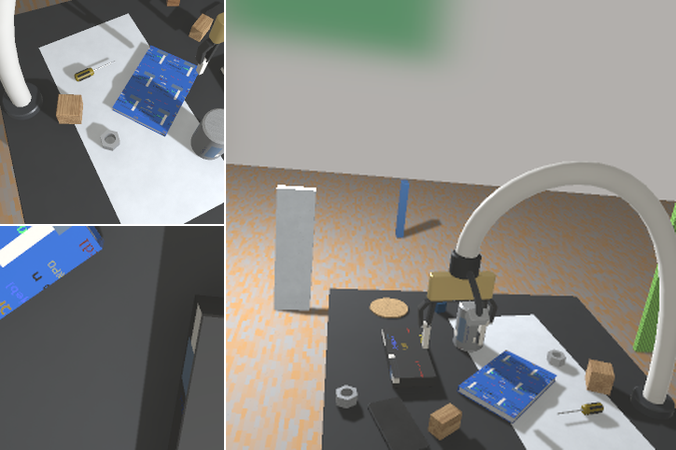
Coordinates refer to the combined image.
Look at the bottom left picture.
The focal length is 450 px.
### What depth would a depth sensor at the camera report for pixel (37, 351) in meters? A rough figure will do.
Approximately 0.22 metres

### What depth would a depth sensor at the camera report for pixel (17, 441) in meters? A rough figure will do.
Approximately 0.25 metres

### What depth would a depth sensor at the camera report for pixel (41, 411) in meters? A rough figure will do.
Approximately 0.24 metres

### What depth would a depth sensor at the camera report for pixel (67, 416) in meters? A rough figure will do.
Approximately 0.24 metres

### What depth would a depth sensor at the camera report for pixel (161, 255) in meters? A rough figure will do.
Approximately 0.20 metres

